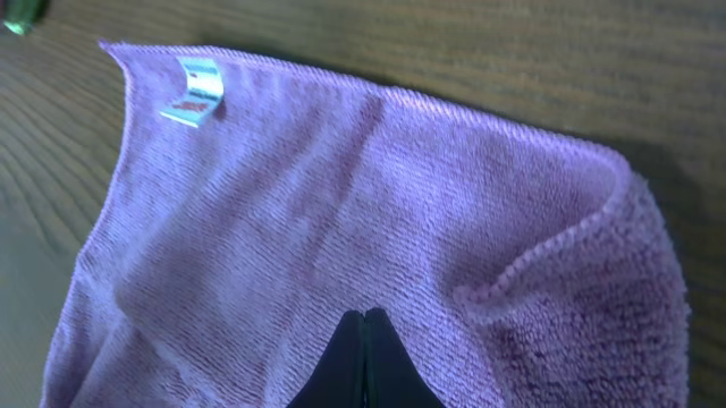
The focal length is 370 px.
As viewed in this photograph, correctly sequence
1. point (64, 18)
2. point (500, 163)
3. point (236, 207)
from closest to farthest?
point (500, 163), point (236, 207), point (64, 18)

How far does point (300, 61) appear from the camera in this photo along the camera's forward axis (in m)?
0.161

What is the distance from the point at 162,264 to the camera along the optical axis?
0.613 feet

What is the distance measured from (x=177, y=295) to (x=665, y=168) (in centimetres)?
19.8

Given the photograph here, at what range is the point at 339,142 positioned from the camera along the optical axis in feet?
0.481

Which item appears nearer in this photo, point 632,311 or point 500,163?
point 632,311

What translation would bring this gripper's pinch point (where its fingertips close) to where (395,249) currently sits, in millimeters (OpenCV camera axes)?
(13, -18, 36)

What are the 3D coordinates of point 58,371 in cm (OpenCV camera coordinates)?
(-17.2, 9.7, 20.8)

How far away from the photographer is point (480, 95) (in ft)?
0.405

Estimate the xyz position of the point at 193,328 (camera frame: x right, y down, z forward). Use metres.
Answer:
(-0.078, 0.059, 0.172)

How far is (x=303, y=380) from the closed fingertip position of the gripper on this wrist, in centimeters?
6.1

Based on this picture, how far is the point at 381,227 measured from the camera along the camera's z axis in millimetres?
135

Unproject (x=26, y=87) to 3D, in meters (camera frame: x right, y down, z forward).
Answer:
(-0.258, -0.089, 0.283)

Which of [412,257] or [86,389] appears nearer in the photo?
[412,257]

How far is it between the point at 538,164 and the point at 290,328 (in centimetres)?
10.9

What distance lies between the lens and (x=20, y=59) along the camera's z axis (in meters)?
0.294

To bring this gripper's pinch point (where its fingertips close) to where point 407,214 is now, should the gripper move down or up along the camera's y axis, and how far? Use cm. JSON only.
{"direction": "up", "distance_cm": 3.0}

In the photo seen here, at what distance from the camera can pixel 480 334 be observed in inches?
4.44

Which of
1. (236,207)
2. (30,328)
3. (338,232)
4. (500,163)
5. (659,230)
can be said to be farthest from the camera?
(30,328)

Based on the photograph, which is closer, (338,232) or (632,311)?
(632,311)

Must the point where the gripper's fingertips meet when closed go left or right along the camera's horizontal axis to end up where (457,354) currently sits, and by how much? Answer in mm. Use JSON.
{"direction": "right", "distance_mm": 31}

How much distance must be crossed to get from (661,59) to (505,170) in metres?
0.051

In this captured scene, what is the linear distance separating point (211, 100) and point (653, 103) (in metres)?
0.179

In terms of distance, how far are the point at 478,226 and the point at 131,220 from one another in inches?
7.26

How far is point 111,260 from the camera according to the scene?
203mm

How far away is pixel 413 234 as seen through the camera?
0.424 ft

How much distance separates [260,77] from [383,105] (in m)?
0.066
